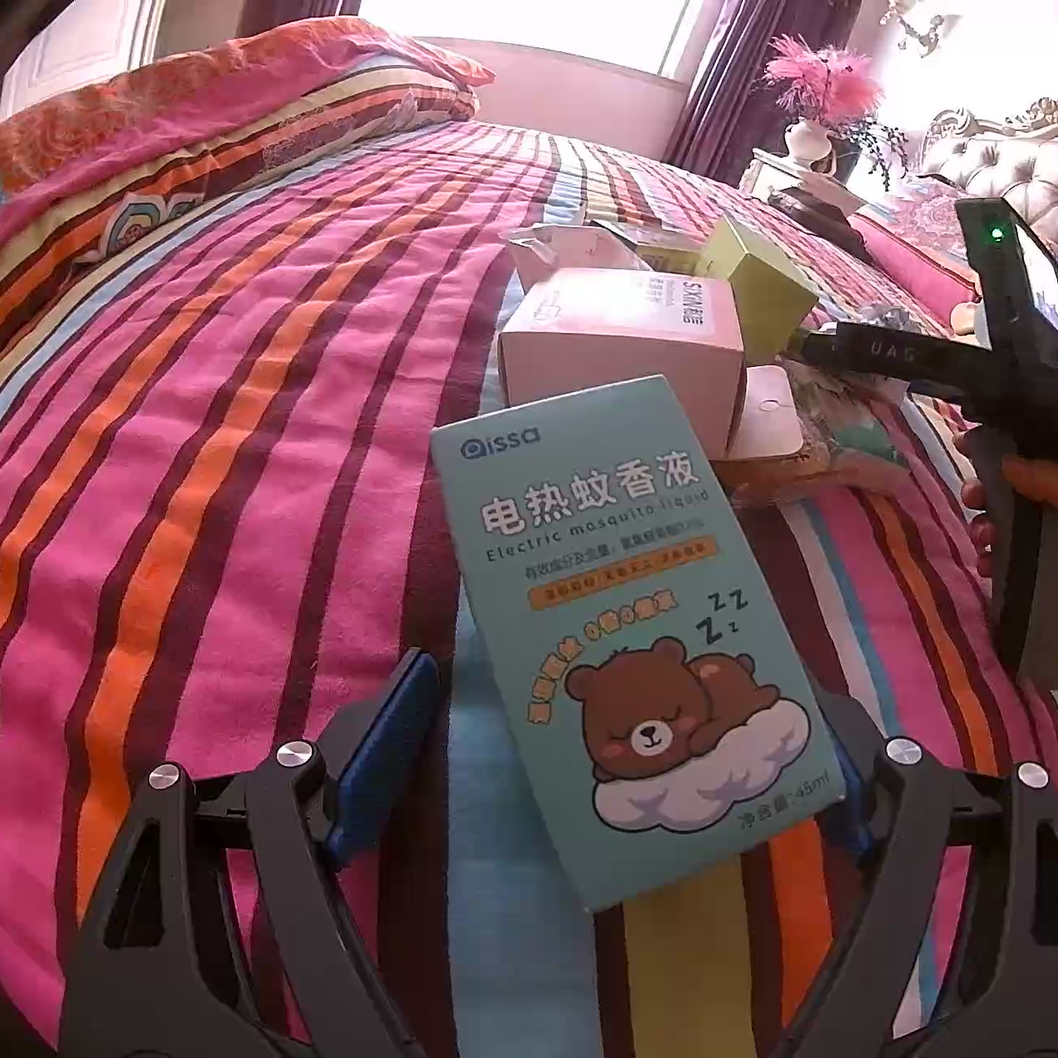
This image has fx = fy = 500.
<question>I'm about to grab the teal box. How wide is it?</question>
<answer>About 4.8 centimeters across.</answer>
